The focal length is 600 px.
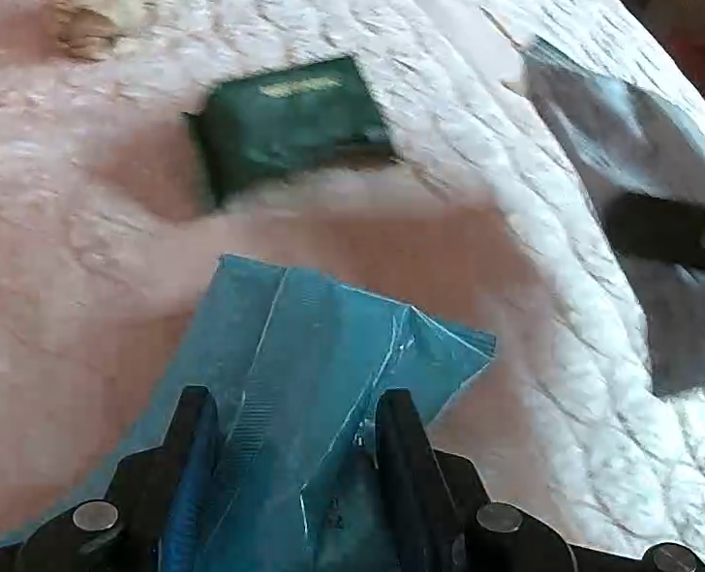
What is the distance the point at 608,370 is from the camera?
0.685ft

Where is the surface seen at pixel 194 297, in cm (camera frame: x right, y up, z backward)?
(-4.8, -0.4, -17.6)

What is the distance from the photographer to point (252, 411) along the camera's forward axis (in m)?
0.12

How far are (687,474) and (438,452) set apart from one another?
15.4cm

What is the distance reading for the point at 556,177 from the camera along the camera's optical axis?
0.26 meters

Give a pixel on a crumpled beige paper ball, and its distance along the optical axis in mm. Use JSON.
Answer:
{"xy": [101, 6], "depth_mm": 198}

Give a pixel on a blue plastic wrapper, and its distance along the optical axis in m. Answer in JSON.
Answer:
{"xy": [304, 504], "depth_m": 0.101}

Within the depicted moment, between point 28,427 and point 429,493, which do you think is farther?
point 28,427

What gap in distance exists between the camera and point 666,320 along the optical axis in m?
0.16

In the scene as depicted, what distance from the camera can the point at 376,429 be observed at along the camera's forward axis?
10.8 centimetres

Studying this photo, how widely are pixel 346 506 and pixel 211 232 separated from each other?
11.3cm

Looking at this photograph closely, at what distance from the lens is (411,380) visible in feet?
0.43

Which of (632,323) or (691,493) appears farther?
(632,323)

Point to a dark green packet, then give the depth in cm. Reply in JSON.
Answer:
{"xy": [294, 122], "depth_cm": 19.8}

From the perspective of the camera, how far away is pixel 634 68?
14.68 inches

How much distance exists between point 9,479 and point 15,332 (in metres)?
0.04

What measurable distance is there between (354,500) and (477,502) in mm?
29

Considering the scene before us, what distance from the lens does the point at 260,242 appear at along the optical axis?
0.19m

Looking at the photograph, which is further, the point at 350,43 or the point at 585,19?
the point at 585,19

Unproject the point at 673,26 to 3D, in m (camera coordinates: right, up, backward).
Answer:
(0.860, 0.662, -1.296)
